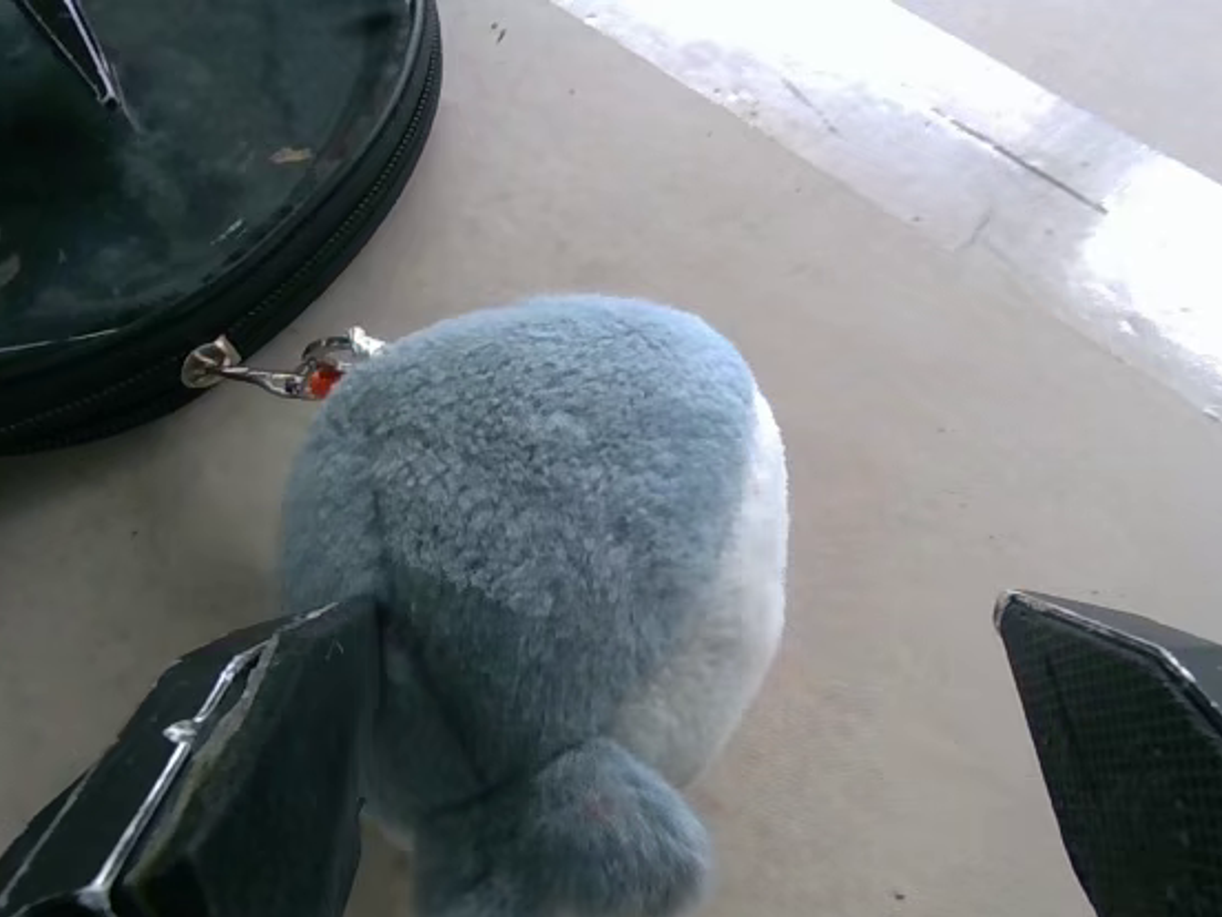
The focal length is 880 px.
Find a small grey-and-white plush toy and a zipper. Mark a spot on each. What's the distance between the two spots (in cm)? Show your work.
Small grey-and-white plush toy: pixel (547, 481), depth ≈ 9.6 cm
Zipper: pixel (306, 271), depth ≈ 17.3 cm
Gap in the image plane ≈ 6.9 cm
Depth gap = 17.3 - 9.6 = 7.7 cm
Straight-line distance = sqrt(gap in the image plane^2 + depth gap^2) = sqrt(6.9^2 + 7.7^2) = 10.3 cm
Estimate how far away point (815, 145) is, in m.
0.190
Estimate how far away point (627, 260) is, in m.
0.179
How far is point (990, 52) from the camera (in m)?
0.200
